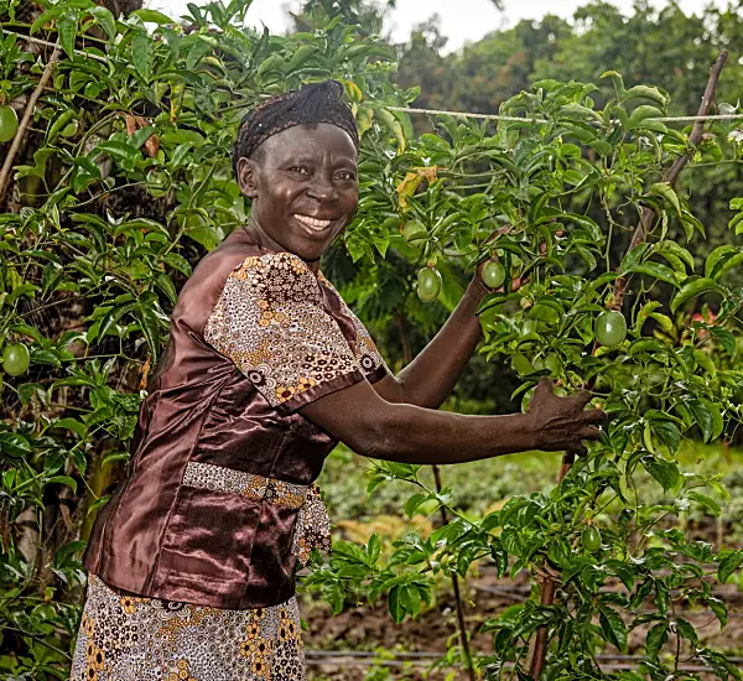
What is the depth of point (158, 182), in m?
1.768
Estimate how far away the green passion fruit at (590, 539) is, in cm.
152.9
